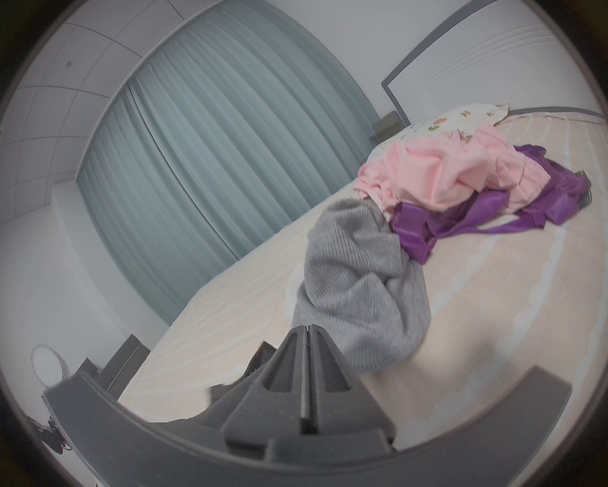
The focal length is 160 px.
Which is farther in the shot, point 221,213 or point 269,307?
point 221,213

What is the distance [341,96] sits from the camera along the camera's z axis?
1071 millimetres

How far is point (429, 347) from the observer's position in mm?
99

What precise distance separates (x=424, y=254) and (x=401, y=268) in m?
0.059

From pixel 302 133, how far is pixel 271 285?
3.991ft

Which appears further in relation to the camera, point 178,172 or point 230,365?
point 178,172

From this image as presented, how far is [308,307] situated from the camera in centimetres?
16.8

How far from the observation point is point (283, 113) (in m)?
1.073

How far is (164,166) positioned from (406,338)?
6.063 ft

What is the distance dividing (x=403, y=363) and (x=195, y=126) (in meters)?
1.730

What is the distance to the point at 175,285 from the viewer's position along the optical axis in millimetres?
1515

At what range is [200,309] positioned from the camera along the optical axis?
64.4 cm

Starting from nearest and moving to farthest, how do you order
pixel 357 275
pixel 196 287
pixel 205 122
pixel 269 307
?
1. pixel 357 275
2. pixel 269 307
3. pixel 205 122
4. pixel 196 287

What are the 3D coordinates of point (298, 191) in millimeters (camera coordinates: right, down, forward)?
(-42, -410, 1274)

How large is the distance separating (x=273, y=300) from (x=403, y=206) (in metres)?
0.286

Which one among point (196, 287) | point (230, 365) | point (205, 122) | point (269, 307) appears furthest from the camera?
point (196, 287)

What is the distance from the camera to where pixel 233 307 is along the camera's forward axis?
1.389 feet

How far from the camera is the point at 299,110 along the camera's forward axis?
3.519ft

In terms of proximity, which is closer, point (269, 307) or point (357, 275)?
point (357, 275)

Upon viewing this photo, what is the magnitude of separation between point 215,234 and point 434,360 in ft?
5.074

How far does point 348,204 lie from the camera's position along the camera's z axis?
0.172m

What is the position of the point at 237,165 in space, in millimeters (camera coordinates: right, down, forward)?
(-524, -616, 1185)

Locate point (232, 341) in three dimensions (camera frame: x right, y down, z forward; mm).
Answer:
(-140, 193, 277)
